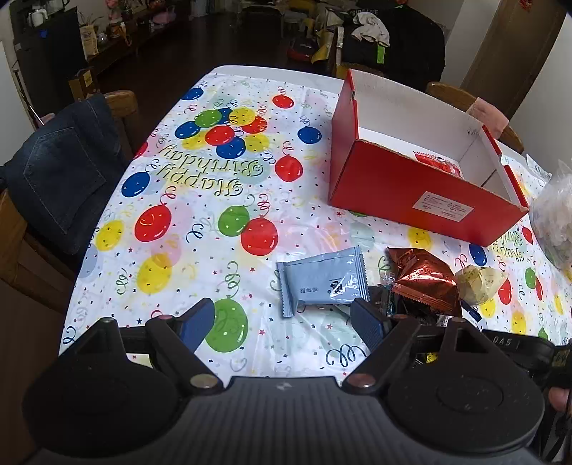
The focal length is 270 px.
Input: Estimate, in the real 3D scene, the distance from point (422, 433) to point (294, 57). (Unit: mm)
Output: Straight line: 2763mm.
Input: Estimate, in the real 3D scene, the distance from point (183, 296) to point (181, 367). (Unit: mm)
Output: Straight line: 200mm.
Input: Estimate, in the real 3D scene, the distance from point (409, 42) to point (239, 124). (Unit: mm)
Output: Straight line: 1824mm.
Input: Camera distance of point (451, 43) (mm)?
Output: Somewhere near 1343mm.
Input: What's the distance from my viewpoint to point (239, 124) (mm)?
Output: Around 403mm.
Input: For this image, determine the depth of point (294, 57). (Unit: mm)
Output: It's roughly 2149mm from the lens.
Input: Is point (181, 367) nearer than 40mm to the camera or not? Answer yes or no.
Output: no
Input: depth from camera for point (422, 433)
(Unit: mm)
Output: Maybe 38mm.
